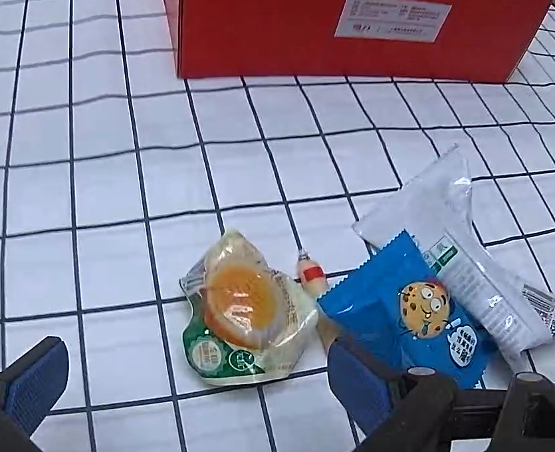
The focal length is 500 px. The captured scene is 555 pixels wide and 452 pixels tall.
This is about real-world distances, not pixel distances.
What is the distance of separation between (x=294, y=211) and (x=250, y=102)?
0.282 ft

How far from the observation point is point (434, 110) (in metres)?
0.346

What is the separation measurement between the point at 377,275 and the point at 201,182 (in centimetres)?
11.3

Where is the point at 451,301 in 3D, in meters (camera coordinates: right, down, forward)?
(0.079, 0.033, 0.212)

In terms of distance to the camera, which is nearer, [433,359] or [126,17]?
[433,359]

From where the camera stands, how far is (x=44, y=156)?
261mm

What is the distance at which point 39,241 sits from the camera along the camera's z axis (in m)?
0.232

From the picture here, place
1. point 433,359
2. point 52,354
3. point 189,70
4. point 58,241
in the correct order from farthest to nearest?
point 189,70, point 58,241, point 433,359, point 52,354

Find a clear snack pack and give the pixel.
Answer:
(244,315)

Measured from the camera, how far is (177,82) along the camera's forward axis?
1.024 feet

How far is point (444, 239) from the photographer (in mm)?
236

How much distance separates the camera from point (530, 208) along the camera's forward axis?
31.2 cm

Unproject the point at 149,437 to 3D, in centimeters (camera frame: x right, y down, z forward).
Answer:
(-5.2, 9.0, 19.3)

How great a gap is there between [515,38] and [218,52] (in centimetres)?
23.2

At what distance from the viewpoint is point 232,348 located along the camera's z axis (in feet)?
0.642

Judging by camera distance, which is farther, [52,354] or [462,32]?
[462,32]

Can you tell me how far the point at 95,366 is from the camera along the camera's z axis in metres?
0.205

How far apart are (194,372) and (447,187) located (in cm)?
15.7
